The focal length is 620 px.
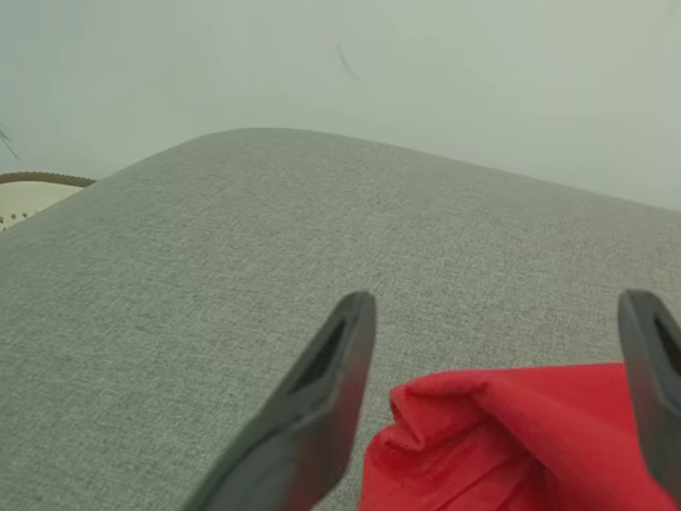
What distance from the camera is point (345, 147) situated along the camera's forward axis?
471mm

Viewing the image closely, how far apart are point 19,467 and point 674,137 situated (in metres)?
0.529

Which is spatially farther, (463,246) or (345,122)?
(345,122)

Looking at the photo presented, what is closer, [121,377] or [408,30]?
[121,377]

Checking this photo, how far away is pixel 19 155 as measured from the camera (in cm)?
81.4

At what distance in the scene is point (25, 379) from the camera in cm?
25.1

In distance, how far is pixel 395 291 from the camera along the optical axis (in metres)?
0.287

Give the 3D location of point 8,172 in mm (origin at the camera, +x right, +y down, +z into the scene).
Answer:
(-394, -100, 833)

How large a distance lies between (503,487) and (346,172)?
0.276m

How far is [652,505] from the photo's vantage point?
0.139 metres

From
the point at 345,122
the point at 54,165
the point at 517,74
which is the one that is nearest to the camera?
the point at 517,74

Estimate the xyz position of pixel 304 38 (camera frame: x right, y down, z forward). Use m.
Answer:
(-0.035, -0.210, 0.615)

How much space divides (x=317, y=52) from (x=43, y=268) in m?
0.377

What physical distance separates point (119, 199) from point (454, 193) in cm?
19.5

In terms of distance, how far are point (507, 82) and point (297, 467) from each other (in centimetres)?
53.6

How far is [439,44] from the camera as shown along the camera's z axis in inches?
22.24

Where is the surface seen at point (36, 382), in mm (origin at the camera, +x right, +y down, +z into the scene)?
(-108, 46, 249)

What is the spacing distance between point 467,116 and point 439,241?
292 millimetres

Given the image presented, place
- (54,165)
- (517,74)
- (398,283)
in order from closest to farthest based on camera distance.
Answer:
(398,283) < (517,74) < (54,165)

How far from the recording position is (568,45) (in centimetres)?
51.8

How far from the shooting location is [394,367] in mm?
244

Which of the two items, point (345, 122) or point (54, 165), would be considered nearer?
point (345, 122)

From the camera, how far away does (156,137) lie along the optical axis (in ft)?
2.392
